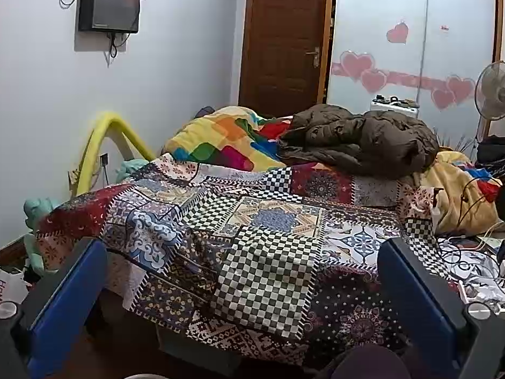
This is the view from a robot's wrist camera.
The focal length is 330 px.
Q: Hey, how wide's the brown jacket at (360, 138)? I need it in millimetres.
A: 212 millimetres wide.
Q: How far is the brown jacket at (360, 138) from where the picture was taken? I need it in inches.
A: Maybe 40.3 inches.
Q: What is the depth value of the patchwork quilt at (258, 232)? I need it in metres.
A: Roughly 0.753 metres.
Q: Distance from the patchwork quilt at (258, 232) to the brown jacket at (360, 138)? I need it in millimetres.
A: Close to 495 millimetres.
